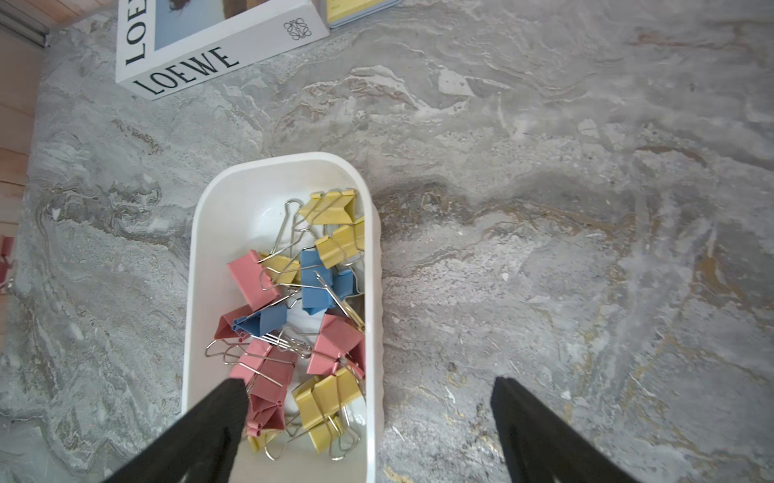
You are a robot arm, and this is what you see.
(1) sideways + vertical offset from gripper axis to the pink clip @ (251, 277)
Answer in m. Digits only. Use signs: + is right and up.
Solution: [-0.113, -0.055]
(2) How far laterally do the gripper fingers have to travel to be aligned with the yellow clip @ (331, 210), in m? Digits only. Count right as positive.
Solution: -0.037
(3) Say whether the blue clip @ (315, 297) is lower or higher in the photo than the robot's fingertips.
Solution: higher
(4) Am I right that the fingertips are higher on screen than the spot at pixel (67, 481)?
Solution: yes
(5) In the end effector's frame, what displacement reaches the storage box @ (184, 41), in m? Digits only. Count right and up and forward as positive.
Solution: [-0.212, +0.137, +0.298]
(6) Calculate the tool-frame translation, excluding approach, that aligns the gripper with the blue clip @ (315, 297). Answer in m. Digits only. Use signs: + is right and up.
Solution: [-0.048, -0.056]
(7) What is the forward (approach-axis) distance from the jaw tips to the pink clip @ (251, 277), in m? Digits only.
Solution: 0.147
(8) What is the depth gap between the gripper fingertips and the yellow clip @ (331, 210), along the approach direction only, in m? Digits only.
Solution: 0.159
